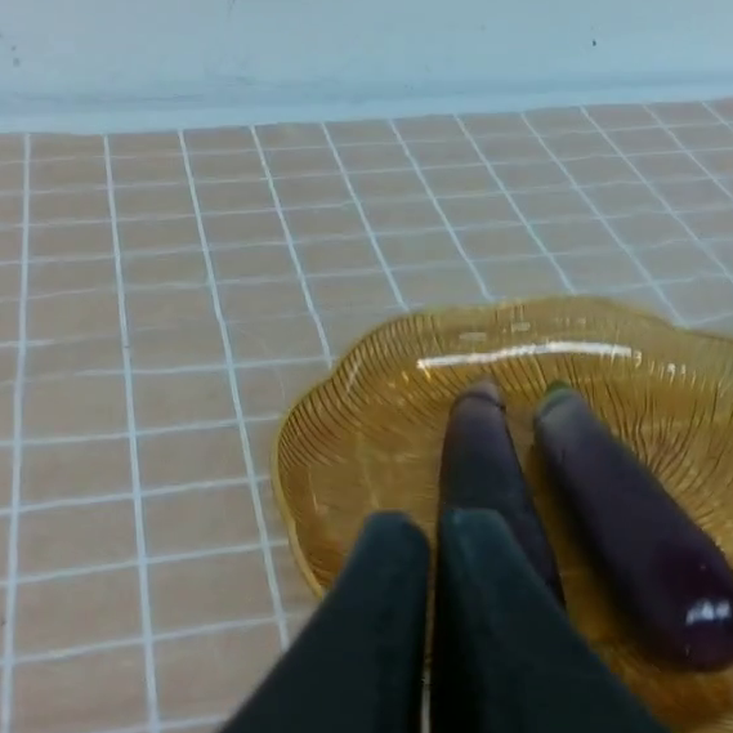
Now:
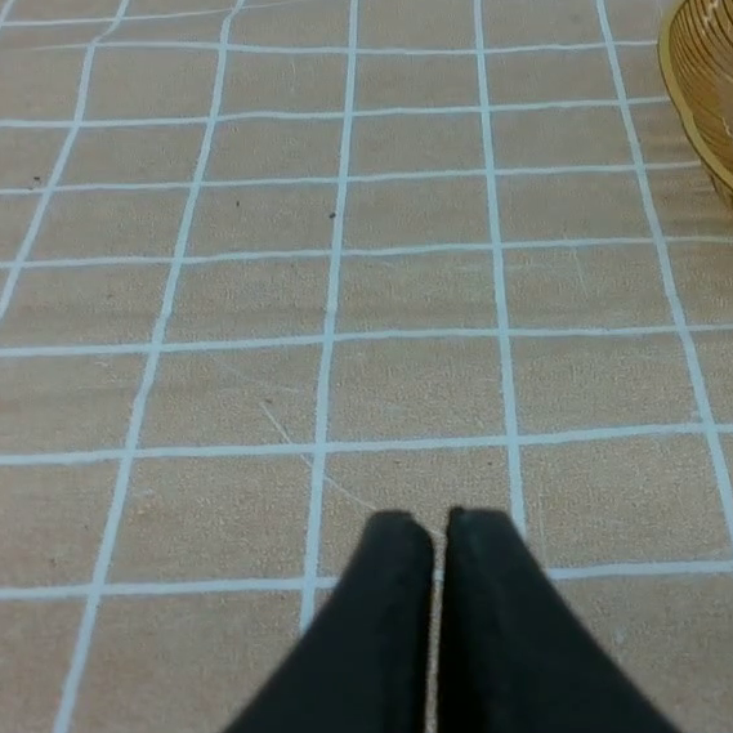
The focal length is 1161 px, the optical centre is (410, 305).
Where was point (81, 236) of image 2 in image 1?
out of view
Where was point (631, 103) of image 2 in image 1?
[258, 480]
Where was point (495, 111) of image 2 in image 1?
[146, 496]
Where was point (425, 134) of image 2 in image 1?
[85, 526]
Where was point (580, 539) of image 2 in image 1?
out of view
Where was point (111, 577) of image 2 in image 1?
out of view
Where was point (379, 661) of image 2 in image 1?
on the gripper
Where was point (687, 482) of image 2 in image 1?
out of view
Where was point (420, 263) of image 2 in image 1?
[82, 663]
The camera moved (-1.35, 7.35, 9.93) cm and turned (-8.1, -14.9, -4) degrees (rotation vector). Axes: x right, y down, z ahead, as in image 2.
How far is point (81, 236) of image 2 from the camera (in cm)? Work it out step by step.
Match in image 1: out of view, so can't triangulate
Depth by eye ≈ 36.1 cm
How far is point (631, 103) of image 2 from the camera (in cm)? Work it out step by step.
Match in image 1: (258, 480)
Lens distortion: small
With the camera's turn undone = (258, 480) rotated by (8.1, 14.9, 4) degrees = (556, 313)
Parallax in y = 313 - 103 = 210 px
Pixels from centre = 313 - 305 = 8 px
Depth = (focal length * move down - pixels from centre * move ahead) / parallax = (1161 * 7.35 - 8 * 9.93) / 210 = (8533.35 - 79.44) / 210 = 8453.91 / 210 = 40.3 cm
